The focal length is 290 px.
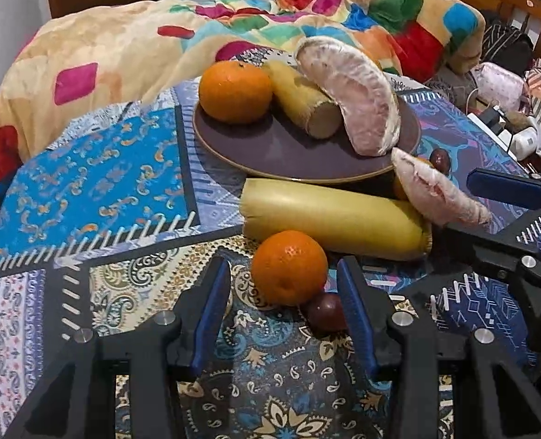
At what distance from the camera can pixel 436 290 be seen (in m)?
0.144

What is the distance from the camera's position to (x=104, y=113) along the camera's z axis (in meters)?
0.338

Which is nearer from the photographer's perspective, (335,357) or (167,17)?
(335,357)

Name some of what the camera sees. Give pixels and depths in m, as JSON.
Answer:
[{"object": "small dark fruit", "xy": [327, 311], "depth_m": 0.127}, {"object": "orange", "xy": [289, 266], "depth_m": 0.125}, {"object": "brown plate", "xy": [284, 157], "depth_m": 0.208}, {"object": "peeled pomelo segment", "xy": [354, 97], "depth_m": 0.192}, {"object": "patterned cloth", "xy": [99, 190], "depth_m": 0.194}]

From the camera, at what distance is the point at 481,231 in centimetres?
10.2

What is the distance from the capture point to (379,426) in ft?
0.328

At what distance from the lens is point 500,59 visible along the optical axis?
2.147 feet

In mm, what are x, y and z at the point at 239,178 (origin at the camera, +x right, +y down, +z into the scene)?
(-22, -29, 201)

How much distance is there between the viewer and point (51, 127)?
1.228 feet

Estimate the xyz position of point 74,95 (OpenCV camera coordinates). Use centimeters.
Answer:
(-34.1, -20.2, 37.1)

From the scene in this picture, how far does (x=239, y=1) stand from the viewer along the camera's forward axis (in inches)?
30.84

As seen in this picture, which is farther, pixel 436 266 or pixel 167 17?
pixel 167 17

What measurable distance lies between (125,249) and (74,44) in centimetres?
56.4

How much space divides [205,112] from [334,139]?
0.363ft

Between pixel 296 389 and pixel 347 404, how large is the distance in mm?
25

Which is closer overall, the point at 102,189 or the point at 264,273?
the point at 264,273

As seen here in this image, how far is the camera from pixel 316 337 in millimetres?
133

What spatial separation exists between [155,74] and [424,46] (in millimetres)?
572
